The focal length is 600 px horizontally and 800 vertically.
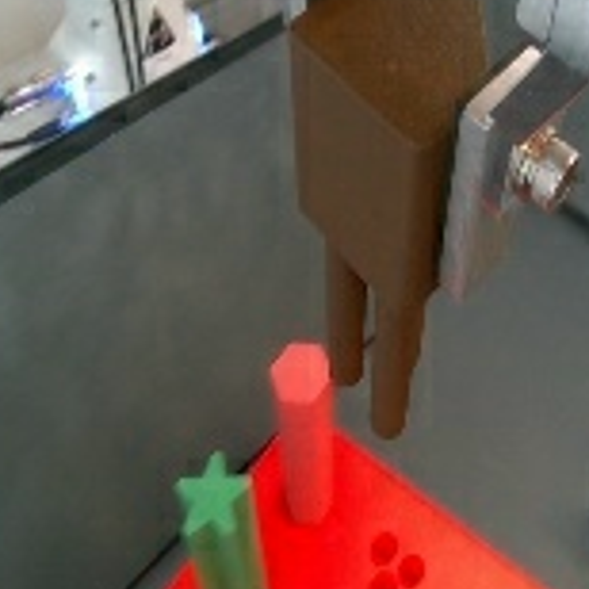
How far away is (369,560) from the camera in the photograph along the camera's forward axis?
1.219 feet

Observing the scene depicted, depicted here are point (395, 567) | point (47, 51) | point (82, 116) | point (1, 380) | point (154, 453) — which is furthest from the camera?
point (47, 51)

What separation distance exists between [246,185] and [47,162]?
0.462 feet

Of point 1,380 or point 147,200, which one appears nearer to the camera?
point 1,380

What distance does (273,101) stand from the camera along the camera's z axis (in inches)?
19.45

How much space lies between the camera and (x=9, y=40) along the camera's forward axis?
83.7cm

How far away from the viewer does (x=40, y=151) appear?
415mm

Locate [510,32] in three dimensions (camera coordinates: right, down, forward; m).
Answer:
(0.232, -0.211, 0.624)

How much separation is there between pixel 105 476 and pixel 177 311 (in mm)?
98

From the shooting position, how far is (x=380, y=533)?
0.381m

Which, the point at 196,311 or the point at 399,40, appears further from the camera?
the point at 196,311

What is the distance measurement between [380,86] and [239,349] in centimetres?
36.4

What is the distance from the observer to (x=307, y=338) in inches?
19.57

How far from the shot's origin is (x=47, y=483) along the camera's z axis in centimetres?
40.1

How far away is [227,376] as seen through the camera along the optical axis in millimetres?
463

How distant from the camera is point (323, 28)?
125 mm

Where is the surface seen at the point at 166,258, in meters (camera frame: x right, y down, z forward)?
(-0.091, -0.019, 0.446)

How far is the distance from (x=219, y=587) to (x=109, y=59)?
1.399ft

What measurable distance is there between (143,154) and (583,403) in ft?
1.252

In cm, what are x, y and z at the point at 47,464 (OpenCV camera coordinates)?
(-15.7, 8.3, 40.1)

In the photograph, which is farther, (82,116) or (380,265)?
(82,116)

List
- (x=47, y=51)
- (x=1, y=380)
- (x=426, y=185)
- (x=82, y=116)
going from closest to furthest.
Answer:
(x=426, y=185) → (x=1, y=380) → (x=82, y=116) → (x=47, y=51)

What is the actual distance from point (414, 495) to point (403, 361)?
0.256 metres
